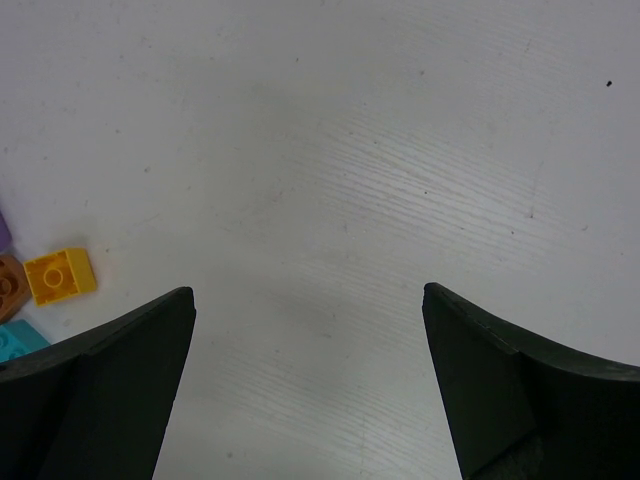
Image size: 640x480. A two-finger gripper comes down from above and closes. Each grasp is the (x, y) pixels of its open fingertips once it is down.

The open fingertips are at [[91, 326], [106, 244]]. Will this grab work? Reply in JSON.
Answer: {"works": false, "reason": "slips"}

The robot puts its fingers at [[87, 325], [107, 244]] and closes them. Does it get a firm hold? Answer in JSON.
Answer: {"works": false, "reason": "slips"}

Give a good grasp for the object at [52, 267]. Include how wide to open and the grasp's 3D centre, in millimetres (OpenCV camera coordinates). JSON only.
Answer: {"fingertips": [[56, 315], [78, 235]], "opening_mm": 59, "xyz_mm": [-178, 23, 274]}

